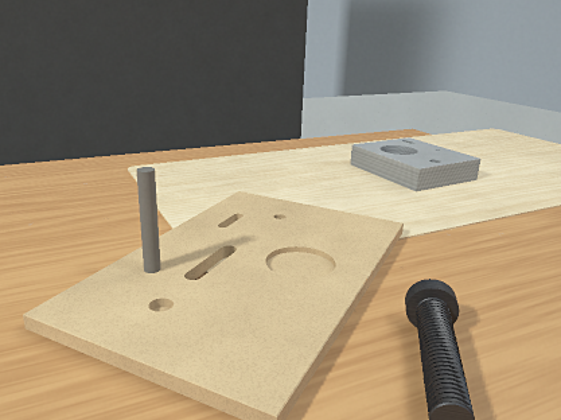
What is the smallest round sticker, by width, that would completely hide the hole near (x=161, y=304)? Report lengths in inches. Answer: 0.5 inches.
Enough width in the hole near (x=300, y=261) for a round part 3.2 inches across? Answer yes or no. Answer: No.
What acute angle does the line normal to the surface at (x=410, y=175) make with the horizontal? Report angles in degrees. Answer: 0 degrees.
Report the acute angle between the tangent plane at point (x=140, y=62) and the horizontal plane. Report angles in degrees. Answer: 90 degrees.
